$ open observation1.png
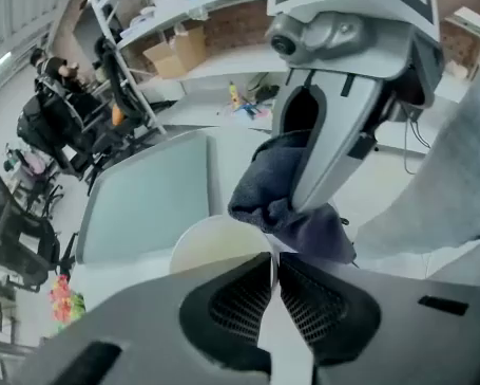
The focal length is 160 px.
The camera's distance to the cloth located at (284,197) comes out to 107 mm.
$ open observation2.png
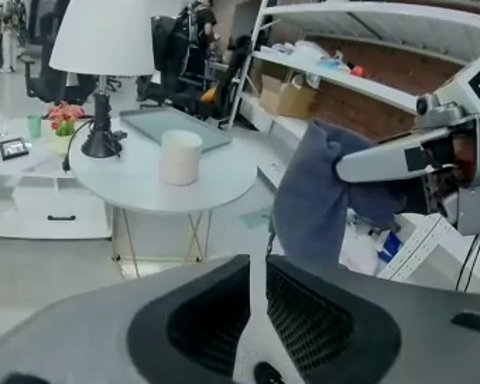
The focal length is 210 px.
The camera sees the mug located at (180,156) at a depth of 400 mm.
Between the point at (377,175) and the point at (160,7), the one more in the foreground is the point at (377,175).
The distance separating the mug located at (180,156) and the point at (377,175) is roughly 339 mm.
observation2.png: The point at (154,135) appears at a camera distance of 591 mm.
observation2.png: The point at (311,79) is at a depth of 1116 mm.
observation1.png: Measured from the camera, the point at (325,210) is 129 mm away.
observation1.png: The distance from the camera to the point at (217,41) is 1155 mm.
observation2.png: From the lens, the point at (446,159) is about 130 mm away.
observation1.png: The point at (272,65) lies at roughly 677 mm from the camera.
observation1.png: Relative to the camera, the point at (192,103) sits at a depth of 1612 mm.
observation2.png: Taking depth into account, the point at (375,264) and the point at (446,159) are 1152 mm apart.
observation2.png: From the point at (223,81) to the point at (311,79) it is 911 mm.
